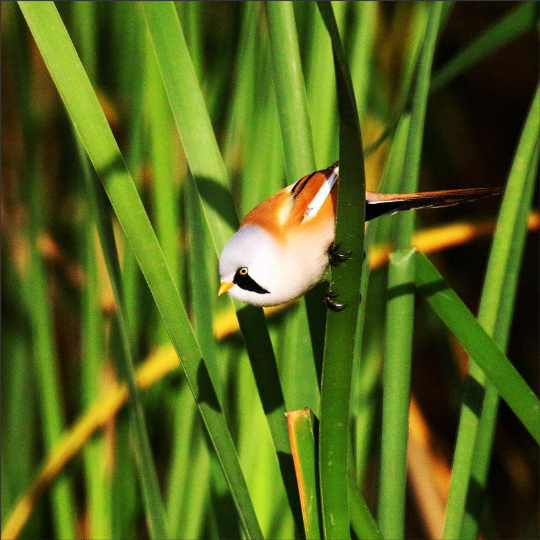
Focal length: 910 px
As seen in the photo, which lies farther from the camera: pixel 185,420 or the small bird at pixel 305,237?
Pixel 185,420 lies farther out.

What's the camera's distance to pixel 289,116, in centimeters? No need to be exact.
Pixel 289,116 sits about 38 centimeters away.

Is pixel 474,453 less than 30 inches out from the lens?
Yes

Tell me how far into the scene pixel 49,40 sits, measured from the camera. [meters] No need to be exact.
Maybe 0.34 meters.

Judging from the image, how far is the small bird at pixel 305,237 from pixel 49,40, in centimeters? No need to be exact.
Straight line: 13 centimeters.

